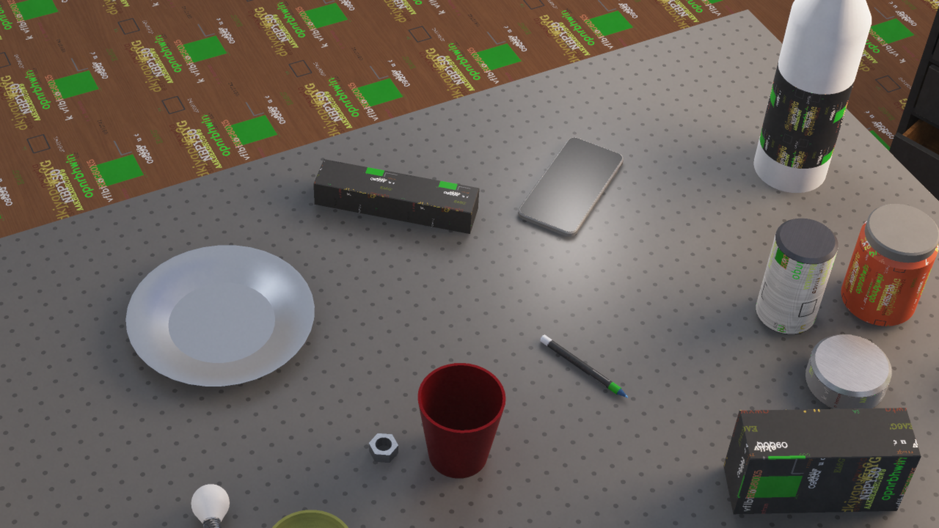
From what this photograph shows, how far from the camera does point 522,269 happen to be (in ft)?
5.641

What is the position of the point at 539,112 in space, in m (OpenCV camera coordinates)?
(0.087, -0.189, 1.901)

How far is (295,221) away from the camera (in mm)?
1755

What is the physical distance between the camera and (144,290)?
1.651 metres

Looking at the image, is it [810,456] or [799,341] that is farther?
[799,341]

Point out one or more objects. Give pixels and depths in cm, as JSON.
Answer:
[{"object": "box", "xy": [820, 460], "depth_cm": 144.7}, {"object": "nut", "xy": [381, 441], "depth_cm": 154.2}]

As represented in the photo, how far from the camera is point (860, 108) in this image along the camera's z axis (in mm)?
3217

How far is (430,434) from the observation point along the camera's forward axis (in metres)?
1.474

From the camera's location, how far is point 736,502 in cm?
149.5

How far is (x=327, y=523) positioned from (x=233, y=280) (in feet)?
1.119

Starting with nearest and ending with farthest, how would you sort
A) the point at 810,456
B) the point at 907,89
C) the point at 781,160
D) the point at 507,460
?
the point at 810,456
the point at 507,460
the point at 781,160
the point at 907,89

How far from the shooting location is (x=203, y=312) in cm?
165.0

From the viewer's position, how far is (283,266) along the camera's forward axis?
1.683 metres

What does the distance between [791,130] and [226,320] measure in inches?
26.68

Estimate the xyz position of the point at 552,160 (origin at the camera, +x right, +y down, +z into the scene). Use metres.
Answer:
(0.100, -0.124, 1.832)

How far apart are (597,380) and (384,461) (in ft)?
0.808

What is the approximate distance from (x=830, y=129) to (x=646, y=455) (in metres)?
0.468

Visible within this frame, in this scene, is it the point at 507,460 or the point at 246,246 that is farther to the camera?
the point at 246,246
